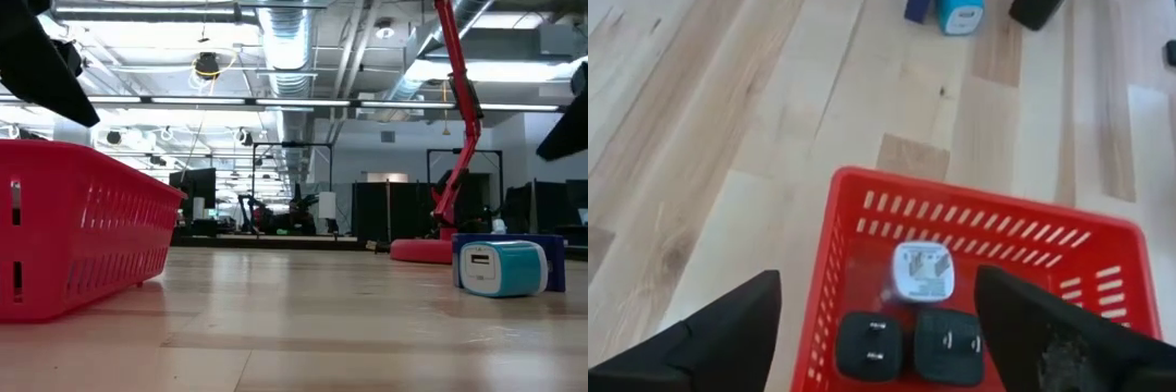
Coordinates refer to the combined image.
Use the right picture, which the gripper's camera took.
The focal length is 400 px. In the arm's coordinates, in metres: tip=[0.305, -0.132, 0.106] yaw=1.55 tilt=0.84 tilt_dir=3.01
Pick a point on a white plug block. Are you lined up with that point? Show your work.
White plug block: pixel (922, 273)
Going straight down, the gripper lands at: (849, 337)
Error right in the picture ~ 0.035 m
Error up in the picture ~ 0.031 m
Picture right, in the arm's axes = (cos(yaw), sin(yaw)) = (cos(1.55), sin(1.55)) = (0.021, 1.000)
Picture up, in the arm's axes = (-sin(yaw), cos(yaw)) = (-1.000, 0.021)
Move = error right * picture right + error up * picture up = 0.035 * (0.021, 1.000) + 0.031 * (-1.000, 0.021) = (-0.030, 0.036) m
Goal = tip + move = (0.305, -0.132) + (-0.030, 0.036) = (0.275, -0.096) m
Length of the move = sqrt((-0.030)**2 + 0.036**2) = 0.047 m
Lined up (within 0.02 m)? 0.047 >= 0.02, so no
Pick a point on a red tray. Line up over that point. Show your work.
Red tray: pixel (1092, 253)
Going straight down, the gripper lands at: (849, 337)
Error right in the picture ~ 0.128 m
Error up in the picture ~ 0.044 m
Picture right, in the arm's axes = (cos(yaw), sin(yaw)) = (cos(1.55), sin(1.55)) = (0.021, 1.000)
Picture up, in the arm's axes = (-sin(yaw), cos(yaw)) = (-1.000, 0.021)
Move = error right * picture right + error up * picture up = 0.128 * (0.021, 1.000) + 0.044 * (-1.000, 0.021) = (-0.041, 0.129) m
Goal = tip + move = (0.305, -0.132) + (-0.041, 0.129) = (0.264, -0.003) m
Length of the move = sqrt((-0.041)**2 + 0.129**2) = 0.135 m
Lined up already (within 0.02 m)? 0.135 >= 0.02, so no
